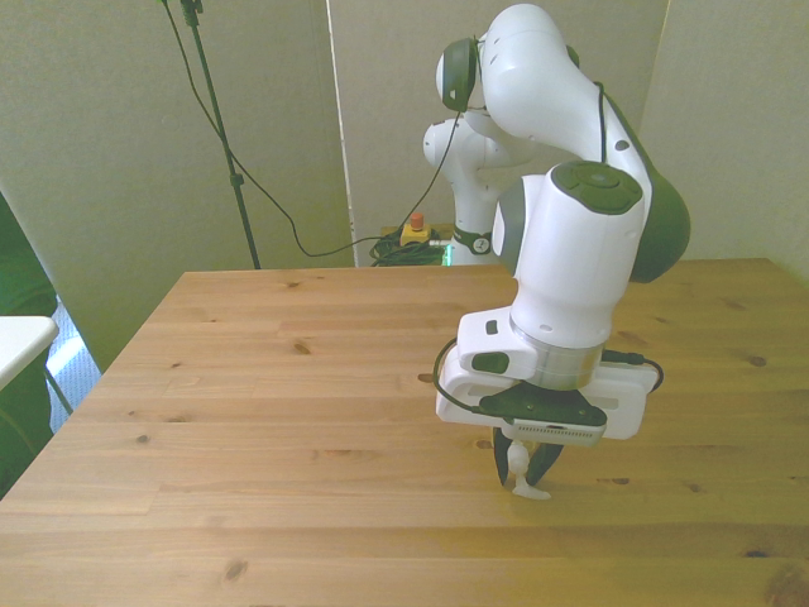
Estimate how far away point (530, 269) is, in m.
0.399
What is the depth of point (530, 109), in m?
0.574
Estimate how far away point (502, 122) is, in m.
0.605
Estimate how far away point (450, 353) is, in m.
0.480
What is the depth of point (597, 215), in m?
0.353
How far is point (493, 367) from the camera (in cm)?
43.6
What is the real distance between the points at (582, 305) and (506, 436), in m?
0.186
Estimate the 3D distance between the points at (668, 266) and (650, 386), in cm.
11.4
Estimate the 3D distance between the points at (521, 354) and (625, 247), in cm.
12.0
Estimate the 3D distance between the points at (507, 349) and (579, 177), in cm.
15.1
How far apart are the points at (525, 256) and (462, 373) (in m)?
0.122
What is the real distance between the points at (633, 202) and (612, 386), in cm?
17.8
